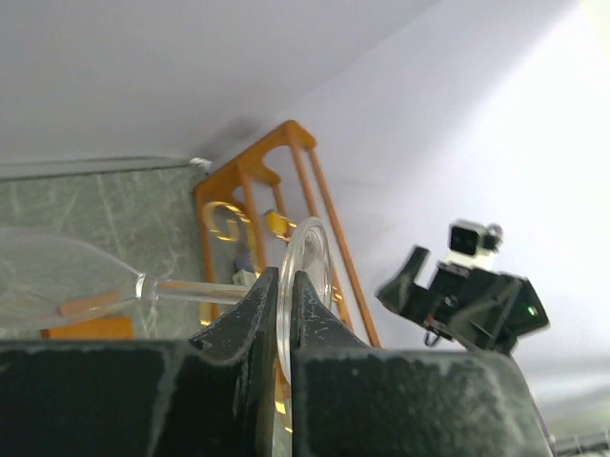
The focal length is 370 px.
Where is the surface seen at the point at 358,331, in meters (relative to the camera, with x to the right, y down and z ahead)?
(0.090, 0.166, 0.615)

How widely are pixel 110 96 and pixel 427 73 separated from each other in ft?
2.091

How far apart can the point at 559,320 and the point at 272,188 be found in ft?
2.408

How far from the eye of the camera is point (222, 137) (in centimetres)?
94.8

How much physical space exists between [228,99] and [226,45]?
19.1 centimetres

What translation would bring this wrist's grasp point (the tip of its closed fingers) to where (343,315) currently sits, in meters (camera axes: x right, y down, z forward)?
(0.060, 0.113, 0.430)

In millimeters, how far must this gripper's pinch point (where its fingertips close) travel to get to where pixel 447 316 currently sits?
394

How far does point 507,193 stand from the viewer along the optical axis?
2.678 feet

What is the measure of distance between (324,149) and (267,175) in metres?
0.158

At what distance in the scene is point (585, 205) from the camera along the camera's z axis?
30.81 inches

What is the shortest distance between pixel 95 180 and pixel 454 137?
2.418 ft

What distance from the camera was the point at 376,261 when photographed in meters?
0.932

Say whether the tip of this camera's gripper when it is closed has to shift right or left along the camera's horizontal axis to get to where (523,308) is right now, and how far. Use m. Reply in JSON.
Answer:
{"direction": "right", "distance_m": 0.285}

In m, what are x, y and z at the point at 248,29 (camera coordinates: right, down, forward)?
(-0.084, -0.305, 0.558)

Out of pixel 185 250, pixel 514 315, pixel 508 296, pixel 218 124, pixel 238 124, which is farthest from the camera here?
pixel 238 124

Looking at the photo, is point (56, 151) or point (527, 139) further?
point (527, 139)

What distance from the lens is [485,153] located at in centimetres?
81.2

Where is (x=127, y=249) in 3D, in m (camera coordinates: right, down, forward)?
(-0.315, 0.034, 0.662)

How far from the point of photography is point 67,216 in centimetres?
59.4

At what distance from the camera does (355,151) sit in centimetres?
89.8

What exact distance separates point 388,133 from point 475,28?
0.895 ft

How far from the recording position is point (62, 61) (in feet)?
1.402

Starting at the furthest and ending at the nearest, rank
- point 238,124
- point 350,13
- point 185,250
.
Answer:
point 238,124, point 185,250, point 350,13

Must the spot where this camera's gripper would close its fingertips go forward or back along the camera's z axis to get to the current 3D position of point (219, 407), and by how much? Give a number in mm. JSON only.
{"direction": "back", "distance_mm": 101}

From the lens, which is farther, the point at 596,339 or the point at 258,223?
the point at 596,339

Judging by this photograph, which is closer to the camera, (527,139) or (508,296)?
(508,296)

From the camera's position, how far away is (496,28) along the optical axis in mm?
760
